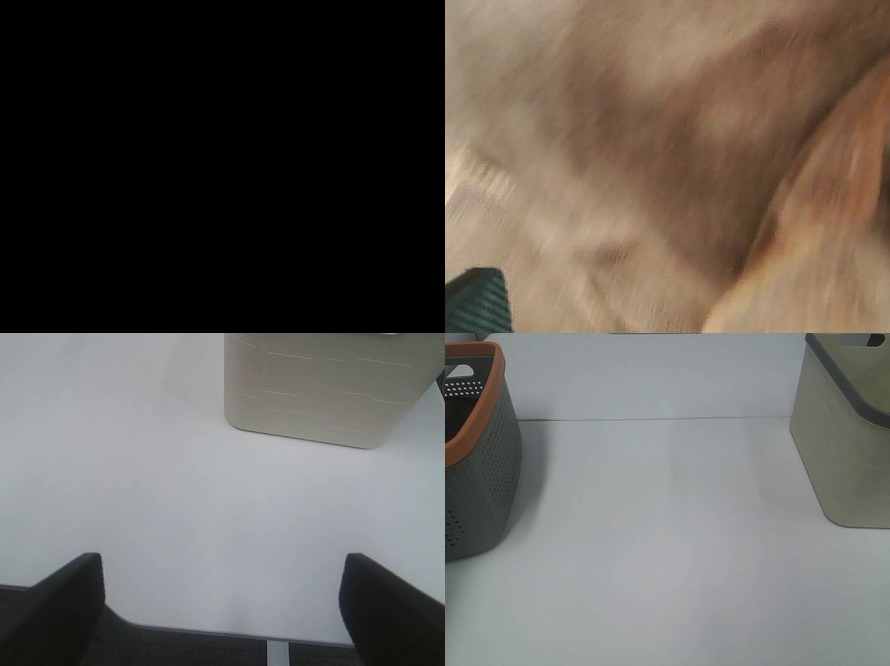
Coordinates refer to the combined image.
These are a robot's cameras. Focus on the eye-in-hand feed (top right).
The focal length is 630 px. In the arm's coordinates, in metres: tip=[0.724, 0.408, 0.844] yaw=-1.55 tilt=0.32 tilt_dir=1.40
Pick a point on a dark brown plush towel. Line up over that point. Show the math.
Dark brown plush towel: pixel (728, 106)
Where the gripper would land: (796, 228)
Gap right in the image ≈ -0.022 m
Gap up in the image ≈ 0.025 m
Image right, in the arm's axes = (cos(yaw), sin(yaw)) = (cos(-1.55), sin(-1.55)) = (0.021, -1.000)
Image up, in the arm's axes = (-sin(yaw), cos(yaw)) = (1.000, 0.021)
Move = gap right × image right + gap up × image up = -0.022 × (0.021, -1.000) + 0.025 × (1.000, 0.021) = (0.025, 0.023) m
New position = tip + move = (0.724, 0.408) + (0.025, 0.023) = (0.749, 0.431) m
Distance to move = √(0.025² + 0.023²) = 0.034 m
Lined up already (within 0.02 m)? 0.034 ≥ 0.02, so no
